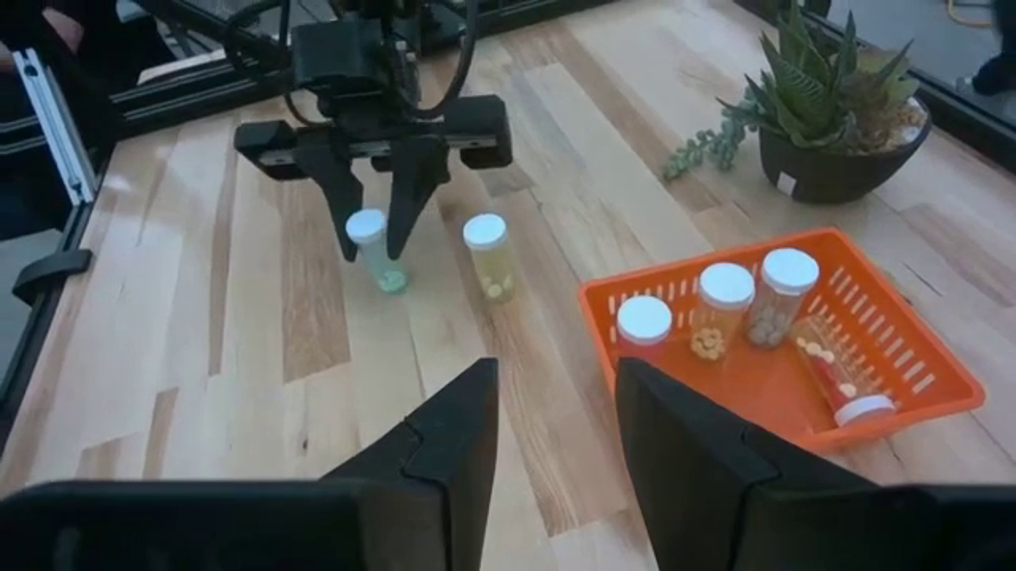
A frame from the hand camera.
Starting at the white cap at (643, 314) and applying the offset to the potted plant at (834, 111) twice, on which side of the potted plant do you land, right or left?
Right
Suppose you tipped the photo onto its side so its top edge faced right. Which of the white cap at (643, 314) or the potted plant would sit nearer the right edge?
The potted plant
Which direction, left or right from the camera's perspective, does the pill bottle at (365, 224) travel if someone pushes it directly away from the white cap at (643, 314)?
Left
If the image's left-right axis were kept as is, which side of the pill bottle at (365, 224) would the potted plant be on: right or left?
Right
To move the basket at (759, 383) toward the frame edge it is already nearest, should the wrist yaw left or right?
Left
